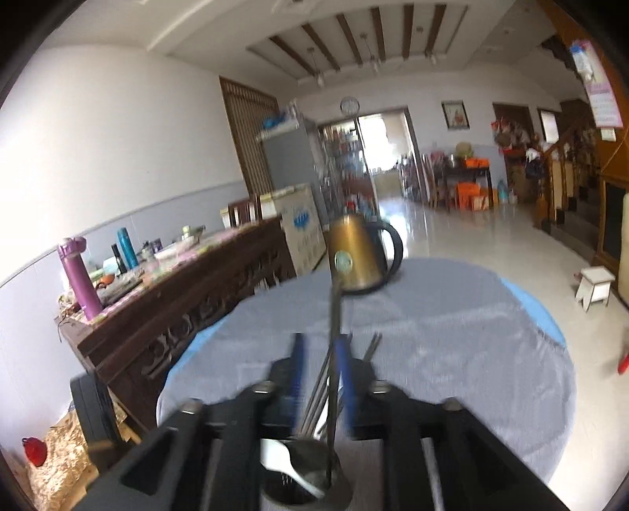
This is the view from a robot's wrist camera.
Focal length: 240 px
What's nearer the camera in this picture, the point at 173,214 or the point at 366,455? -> the point at 366,455
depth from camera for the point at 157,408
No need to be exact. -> 38 centimeters
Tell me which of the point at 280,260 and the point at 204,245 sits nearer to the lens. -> the point at 204,245
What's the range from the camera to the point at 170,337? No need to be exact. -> 53 centimeters
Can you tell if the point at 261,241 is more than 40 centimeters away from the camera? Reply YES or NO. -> YES
